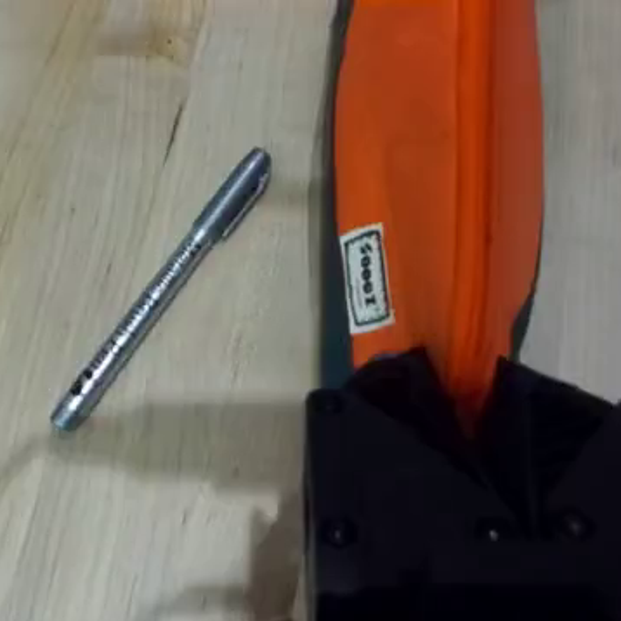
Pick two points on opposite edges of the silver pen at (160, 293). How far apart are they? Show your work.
Real size ≈ 14.2 cm
Edges: (56, 428), (268, 155)
Apparent size = √((268 − 56)² + (428 − 155)²) = 346 px
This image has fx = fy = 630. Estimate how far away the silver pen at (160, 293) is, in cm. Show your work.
Distance = focal length × real size / apparent size = 630 × 14.2 / 346 = 25.9 cm
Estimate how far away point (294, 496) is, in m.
0.248
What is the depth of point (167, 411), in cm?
25.5
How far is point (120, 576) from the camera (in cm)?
23.9
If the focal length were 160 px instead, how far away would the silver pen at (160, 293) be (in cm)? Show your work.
Distance = focal length × real size / apparent size = 160 × 14.2 / 346 = 6.6 cm
